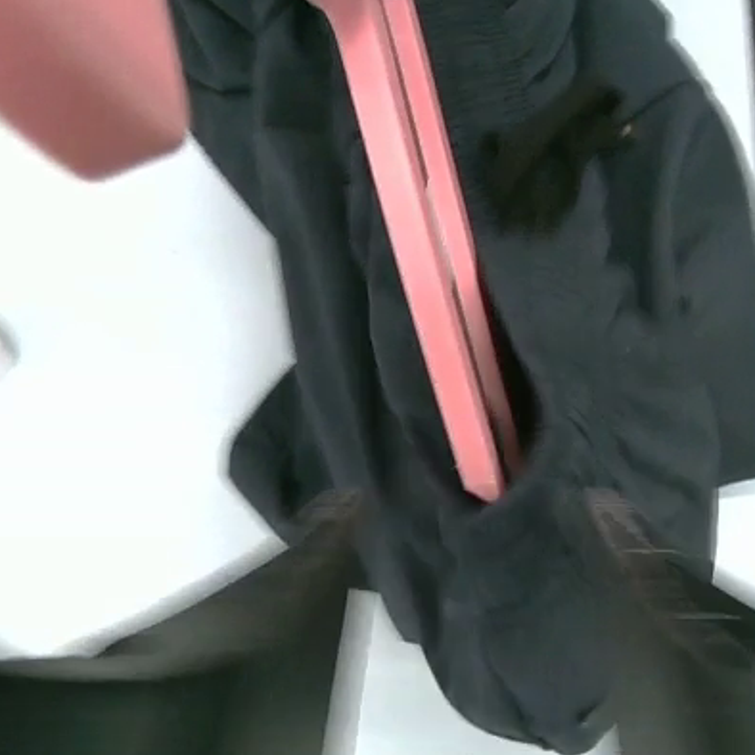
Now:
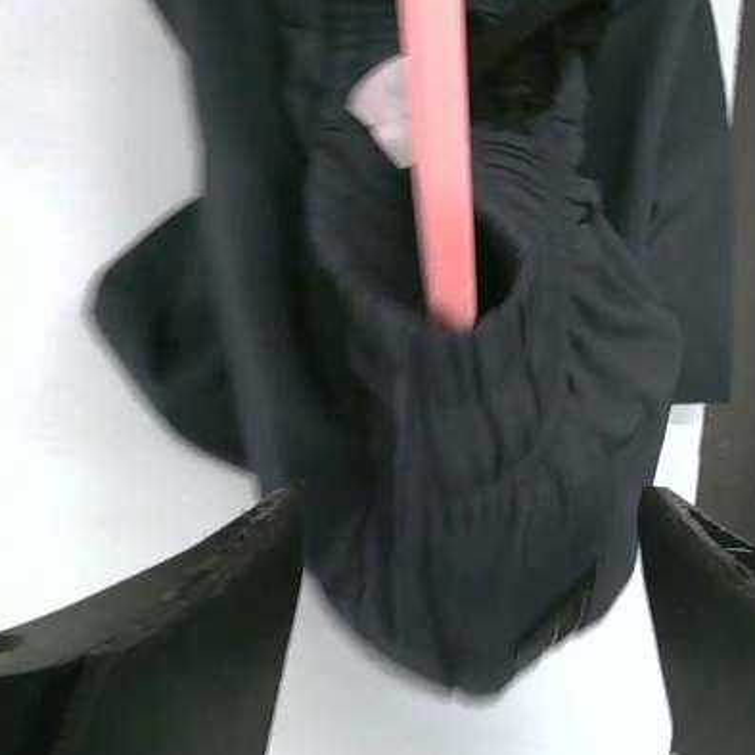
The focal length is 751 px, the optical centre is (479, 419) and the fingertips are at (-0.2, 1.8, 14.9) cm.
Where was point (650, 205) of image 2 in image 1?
[677, 302]
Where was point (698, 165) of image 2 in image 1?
[726, 259]
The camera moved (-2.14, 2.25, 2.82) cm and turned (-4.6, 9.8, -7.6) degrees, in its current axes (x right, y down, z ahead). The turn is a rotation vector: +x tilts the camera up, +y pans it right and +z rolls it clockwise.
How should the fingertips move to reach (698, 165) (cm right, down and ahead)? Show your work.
Match in image 1: (726, 259)
Lens distortion: small
Corrected for the turn = (726, 259) rotated by (4.6, -9.8, 7.6) degrees = (616, 228)
Disparity in x = 616 - 698 = -82 px
Pixels from centre = 616 - 479 = 137 px
Depth = (focal length * move right - pixels from centre * move ahead) / disparity = (751 * (-2.14) - 137 * 2.82) / (-82) = (-1607.14 - 386.34) / (-82) = -1993.48 / (-82) = 24.3 cm
Right of the camera = (x - centre x) * depth / focal length = (698 - 479) * 24.3 / 751 = 7.1 cm
Down from the camera = (y - centre y) * depth / focal length = (165 - 419) * 24.3 / 751 = -8.2 cm
Offset = (right, down, depth) - fingertips = (7.1, -8.2, 24.3) - (-0.2, 1.8, 14.9) = (7.3, -10.0, 9.4) cm
If I closed now, would that point be between the fingertips? no
